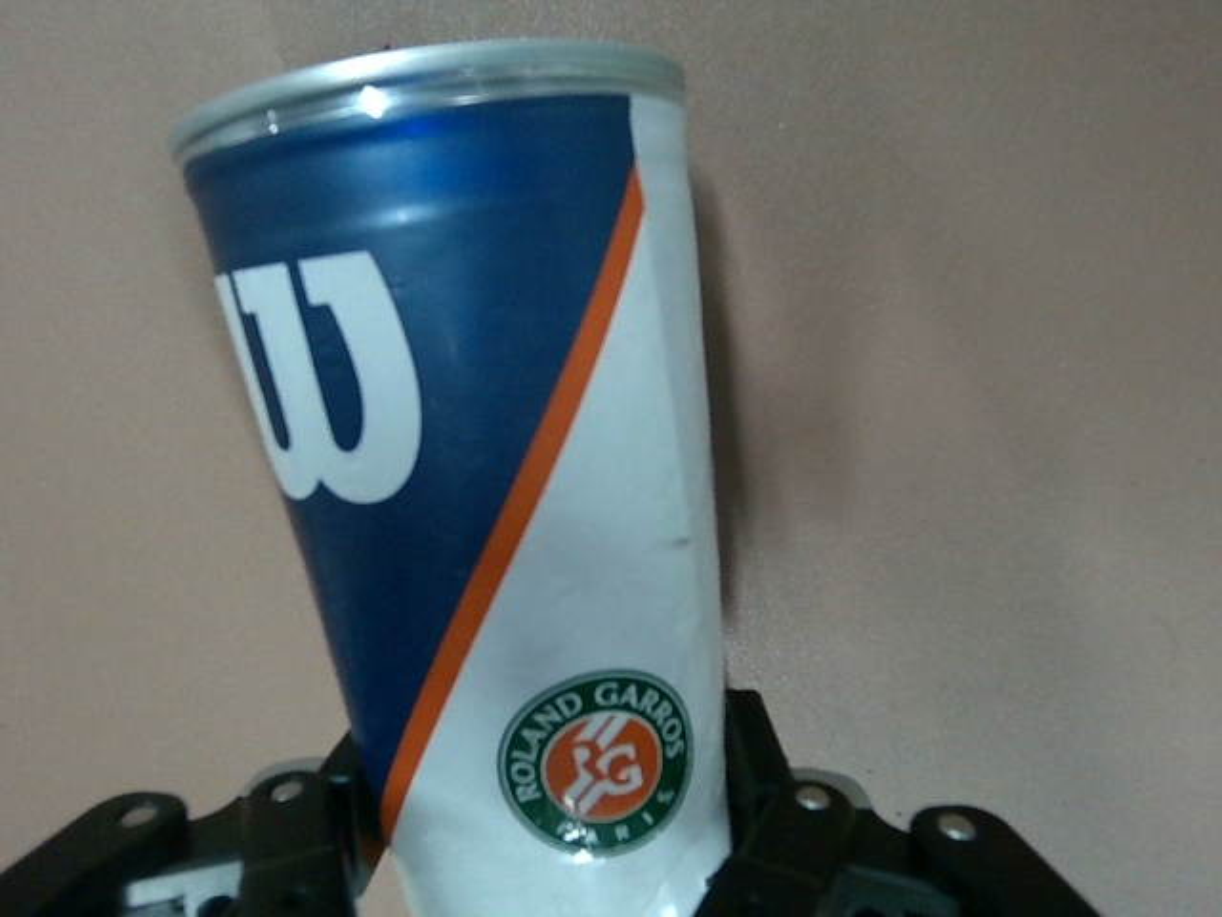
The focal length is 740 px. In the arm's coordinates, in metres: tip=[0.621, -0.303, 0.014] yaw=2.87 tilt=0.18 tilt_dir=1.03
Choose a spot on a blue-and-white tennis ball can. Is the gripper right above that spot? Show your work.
Blue-and-white tennis ball can: pixel (480, 423)
Where the gripper would land: (579, 692)
Gap right in the image ≈ -0.002 m
Gap up in the image ≈ 0.085 m
Image right, in the arm's axes = (cos(yaw), sin(yaw)) = (cos(2.87), sin(2.87)) = (-0.963, 0.268)
Image up, in the arm's axes = (-sin(yaw), cos(yaw)) = (-0.268, -0.963)
Move = gap right * image right + gap up * image up = -0.002 * (-0.963, 0.268) + 0.085 * (-0.268, -0.963) = (-0.021, -0.082) m
New position = tip + move = (0.621, -0.303) + (-0.021, -0.082) = (0.600, -0.385) m
Length of the move = sqrt((-0.021)^2 + (-0.082)^2) = 0.085 m
Lined up (within 0.02 m)? 0.085 >= 0.02, so no
